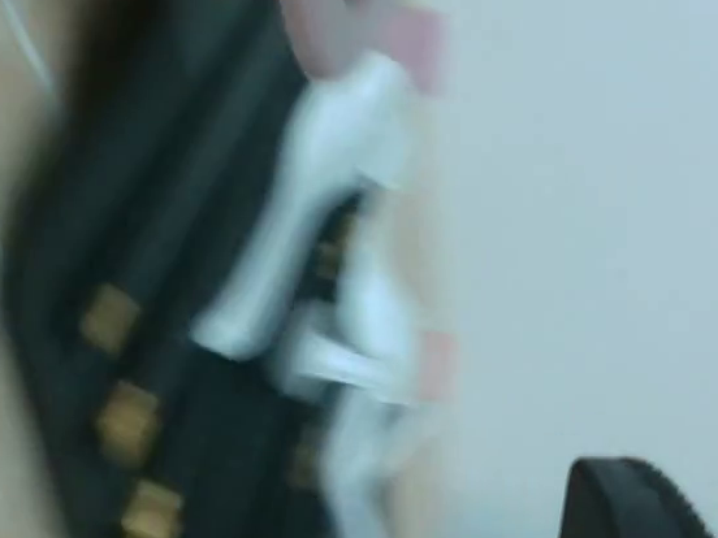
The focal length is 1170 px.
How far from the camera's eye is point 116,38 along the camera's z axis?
30.5cm

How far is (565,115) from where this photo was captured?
27.15 inches

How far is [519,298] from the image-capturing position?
0.764 meters

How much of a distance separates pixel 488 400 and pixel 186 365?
46.5 cm

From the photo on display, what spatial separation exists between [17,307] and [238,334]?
15.1cm

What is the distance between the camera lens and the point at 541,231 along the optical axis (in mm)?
734

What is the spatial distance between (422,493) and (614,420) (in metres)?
0.159

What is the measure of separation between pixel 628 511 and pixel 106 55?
226mm

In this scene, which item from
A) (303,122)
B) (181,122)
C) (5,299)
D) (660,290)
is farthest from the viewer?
(660,290)

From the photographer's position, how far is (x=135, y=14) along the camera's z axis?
31.5 centimetres

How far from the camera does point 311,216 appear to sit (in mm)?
463

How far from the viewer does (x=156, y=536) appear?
35.9 cm

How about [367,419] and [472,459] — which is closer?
[367,419]

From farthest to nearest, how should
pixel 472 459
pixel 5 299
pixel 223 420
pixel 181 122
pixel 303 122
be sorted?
pixel 472 459
pixel 303 122
pixel 223 420
pixel 181 122
pixel 5 299

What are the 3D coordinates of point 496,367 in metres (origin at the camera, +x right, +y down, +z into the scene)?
(0.091, 0.066, 0.799)

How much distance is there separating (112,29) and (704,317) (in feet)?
1.692

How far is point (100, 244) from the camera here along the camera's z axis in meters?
0.310

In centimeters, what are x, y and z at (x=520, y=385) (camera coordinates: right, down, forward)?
(10.7, 7.8, 80.1)

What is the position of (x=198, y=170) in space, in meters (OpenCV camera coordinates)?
(-0.052, -0.032, 0.381)

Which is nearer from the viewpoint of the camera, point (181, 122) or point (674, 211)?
point (181, 122)

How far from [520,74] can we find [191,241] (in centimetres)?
35.5

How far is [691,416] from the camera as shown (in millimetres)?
773

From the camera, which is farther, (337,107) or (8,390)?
(337,107)
